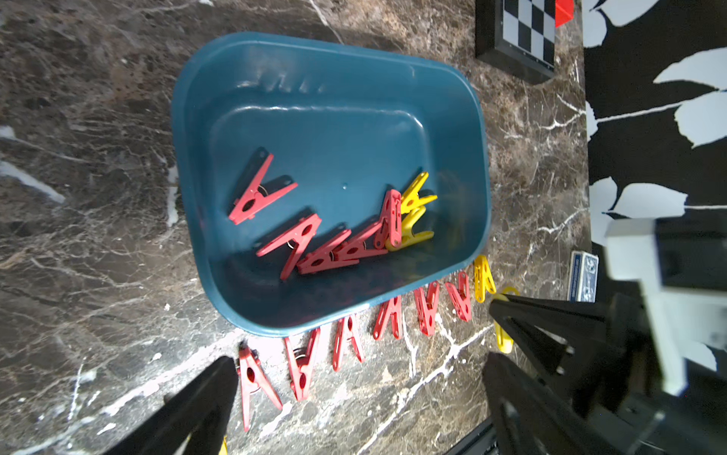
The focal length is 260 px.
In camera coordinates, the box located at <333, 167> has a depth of twenty-three centimetres.
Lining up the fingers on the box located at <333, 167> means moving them two centimetres left and two centimetres up.
